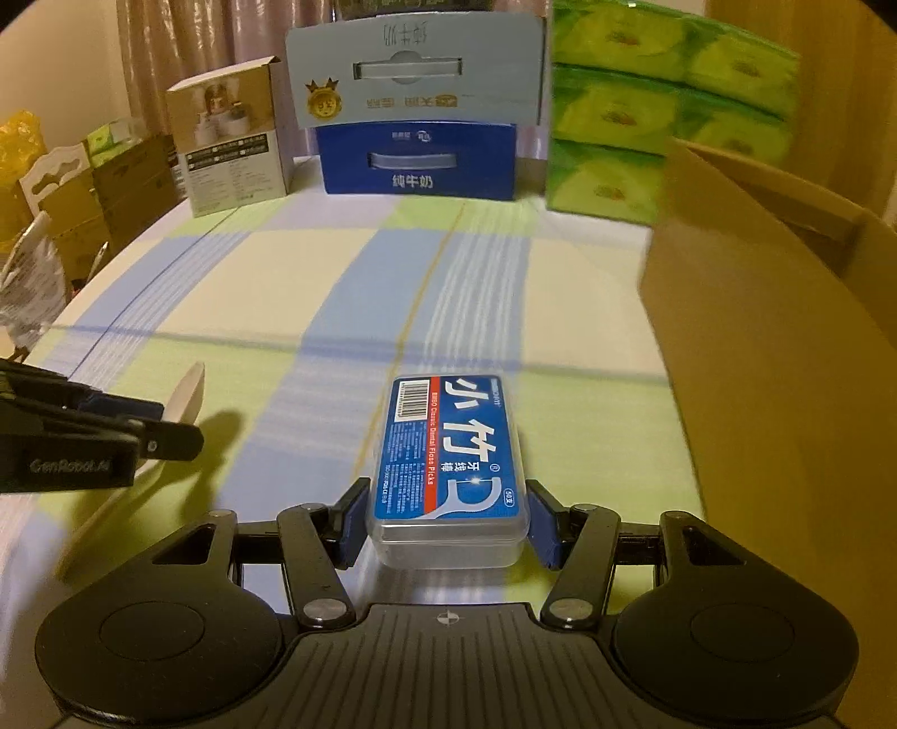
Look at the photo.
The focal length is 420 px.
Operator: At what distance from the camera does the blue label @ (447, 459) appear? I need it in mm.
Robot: 129mm.
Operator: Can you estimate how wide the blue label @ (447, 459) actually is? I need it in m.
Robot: 0.041m.
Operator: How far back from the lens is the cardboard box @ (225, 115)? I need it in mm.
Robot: 359mm.
